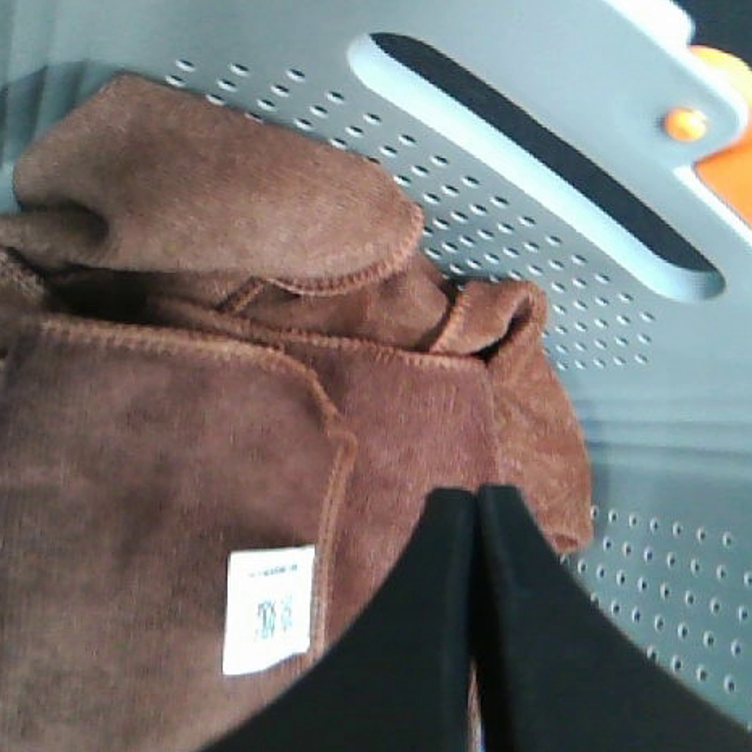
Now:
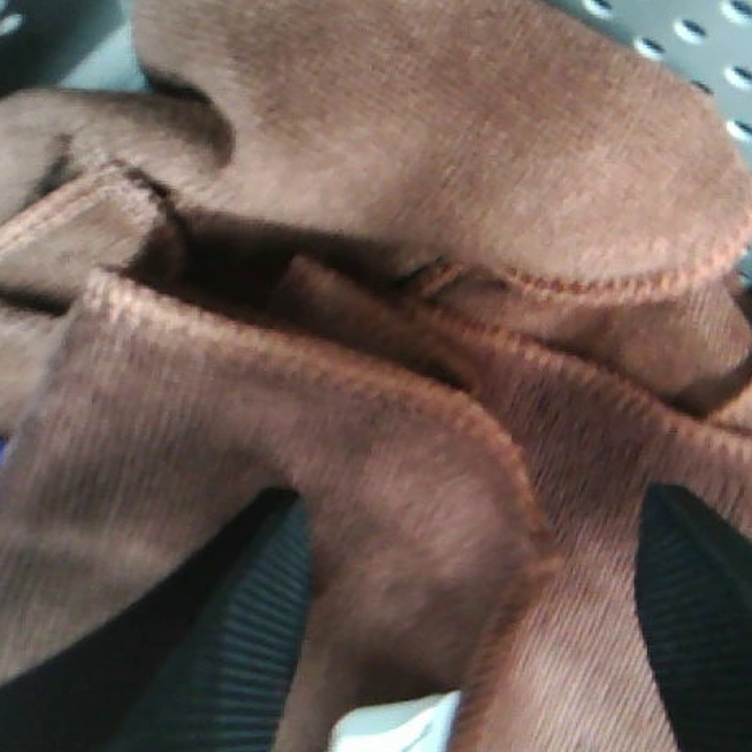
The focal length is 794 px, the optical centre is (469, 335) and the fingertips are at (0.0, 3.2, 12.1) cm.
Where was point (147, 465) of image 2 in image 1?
[80, 422]
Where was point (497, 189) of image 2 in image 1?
[267, 229]
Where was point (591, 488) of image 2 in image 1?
[374, 416]
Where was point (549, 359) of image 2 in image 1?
[328, 342]
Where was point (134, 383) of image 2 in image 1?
[64, 370]
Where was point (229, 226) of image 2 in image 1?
[97, 287]
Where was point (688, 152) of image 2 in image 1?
[370, 194]
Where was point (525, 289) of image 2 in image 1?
[300, 294]
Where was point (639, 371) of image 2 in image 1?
[388, 340]
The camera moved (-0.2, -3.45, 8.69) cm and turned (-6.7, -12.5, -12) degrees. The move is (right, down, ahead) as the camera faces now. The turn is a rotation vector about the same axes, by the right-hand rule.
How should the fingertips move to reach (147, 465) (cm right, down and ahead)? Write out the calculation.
Same point in image 1: (80, 422)
Lens distortion: small
Corrected for the turn = (80, 422) rotated by (6.7, 12.5, 12) degrees = (277, 267)
Disparity in y = 267 − 465 = -198 px
Pixels from centre = 267 − 335 = -68 px
Depth = (focal length × move down − pixels from centre × move ahead) / disparity = (794 × (-3.45) − (-68) × 8.69) / (-198) = (-2739.3 − (-590.92)) / (-198) = -2148.38 / (-198) = 10.9 cm
Right of the camera = (x − centre x) × depth / focal length = (147 − 469) × 10.9 / 794 = -4.4 cm
Down from the camera = (y − centre y) × depth / focal length = (465 − 335) × 10.9 / 794 = 1.8 cm
From the fingertips = (right, down, depth) − fingertips = (-4.4, 1.8, 10.9) − (0.0, 3.2, 12.1) = (-4.4, -1.4, -1.2) cm
Would the fingertips close on that exact spot? maybe
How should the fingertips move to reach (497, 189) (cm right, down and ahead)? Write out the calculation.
Same point in image 1: (267, 229)
Lens distortion: small
Corrected for the turn = (267, 229) rotated by (6.7, 12.5, 12) degrees = (476, 115)
Disparity in y = 115 − 189 = -74 px
Pixels from centre = 115 − 335 = -220 px
Depth = (focal length × move down − pixels from centre × move ahead) / disparity = (794 × (-3.45) − (-220) × 8.69) / (-74) = (-2739.3 − (-1911.8)) / (-74) = -827.5 / (-74) = 11.2 cm
Right of the camera = (x − centre x) × depth / focal length = (497 − 469) × 11.2 / 794 = 0.4 cm
Down from the camera = (y − centre y) × depth / focal length = (189 − 335) × 11.2 / 794 = -2.1 cm
From the fingertips = (right, down, depth) − fingertips = (0.4, -2.1, 11.2) − (0.0, 3.2, 12.1) = (0.4, -5.3, -0.9) cm
Would the fingertips close on that exact spot? no
